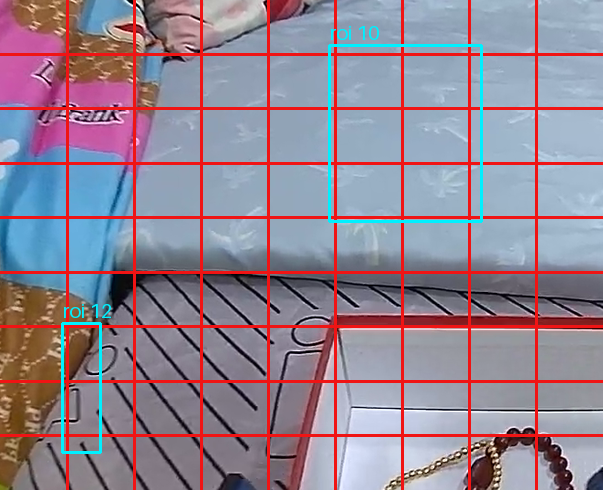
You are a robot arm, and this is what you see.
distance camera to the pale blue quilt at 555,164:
0.40 metres
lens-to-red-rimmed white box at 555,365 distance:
0.24 metres
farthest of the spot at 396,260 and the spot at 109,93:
the spot at 109,93
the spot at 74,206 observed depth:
0.41 metres
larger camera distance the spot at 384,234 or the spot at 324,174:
the spot at 324,174
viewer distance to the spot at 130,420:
0.30 metres
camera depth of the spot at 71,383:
0.34 metres
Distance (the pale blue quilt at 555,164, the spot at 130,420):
0.35 metres
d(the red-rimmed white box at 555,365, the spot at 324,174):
0.24 metres
